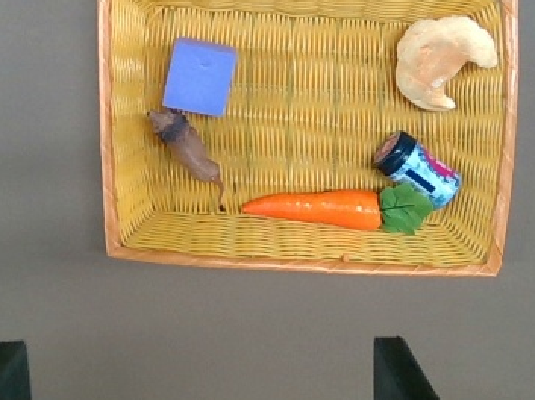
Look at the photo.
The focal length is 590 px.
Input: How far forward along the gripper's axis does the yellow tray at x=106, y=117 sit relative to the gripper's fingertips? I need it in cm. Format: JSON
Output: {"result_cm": 40.1}
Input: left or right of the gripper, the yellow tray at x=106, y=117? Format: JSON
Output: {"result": "left"}
